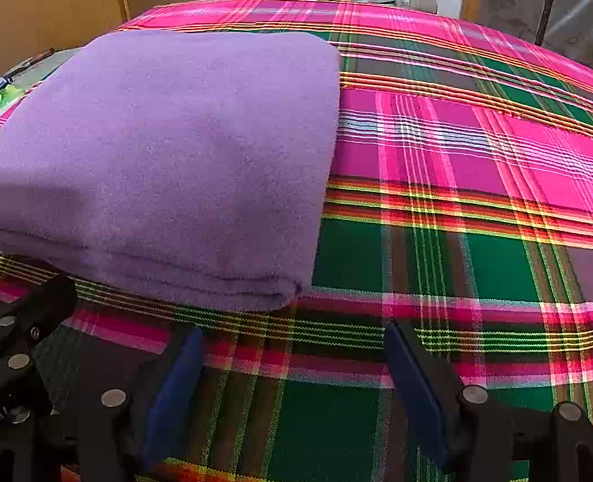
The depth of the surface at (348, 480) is 3.7 inches.
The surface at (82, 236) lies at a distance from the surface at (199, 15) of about 16.1 inches.
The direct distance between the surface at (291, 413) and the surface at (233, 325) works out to 1.6 inches.
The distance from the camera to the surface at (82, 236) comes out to 5.0 inches.
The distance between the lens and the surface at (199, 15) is 15.4 inches.
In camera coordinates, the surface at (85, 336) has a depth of 4.9 inches.
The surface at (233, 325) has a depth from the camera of 5.1 inches.
